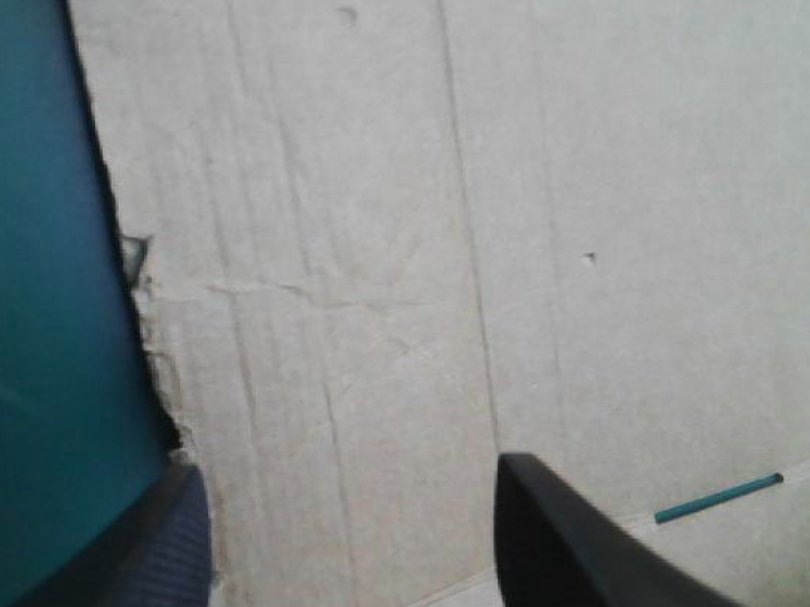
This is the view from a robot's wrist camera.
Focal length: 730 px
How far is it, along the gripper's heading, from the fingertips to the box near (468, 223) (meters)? Around 0.112 m to go.
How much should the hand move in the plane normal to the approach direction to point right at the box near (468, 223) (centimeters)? Move the gripper 3.7 cm right and 2.2 cm up.
